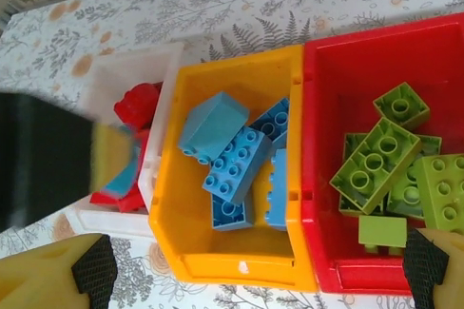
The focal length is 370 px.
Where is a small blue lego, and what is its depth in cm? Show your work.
Position in the image: (234, 171)
Edge pixels: (219, 196), (255, 131)
Size in pixels = sqrt((255 - 219)**2 + (196 - 131)**2) = 74 px
True size ~ 6.1 cm
Distance from the camera = focal length * true size / size in pixels = 370 * 6.1 / 74 = 30.5 cm
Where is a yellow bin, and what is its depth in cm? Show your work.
Position in the image: (183, 217)
Edge pixels: (221, 61), (235, 283)
Size in pixels = sqrt((235 - 221)**2 + (283 - 61)**2) = 222 px
True size ~ 17.9 cm
Distance from the camera = focal length * true size / size in pixels = 370 * 17.9 / 222 = 29.8 cm
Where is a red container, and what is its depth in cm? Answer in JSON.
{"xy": [435, 54], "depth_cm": 27.3}
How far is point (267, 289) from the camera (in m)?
0.300
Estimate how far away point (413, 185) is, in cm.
27.4
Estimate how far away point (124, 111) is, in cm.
38.5
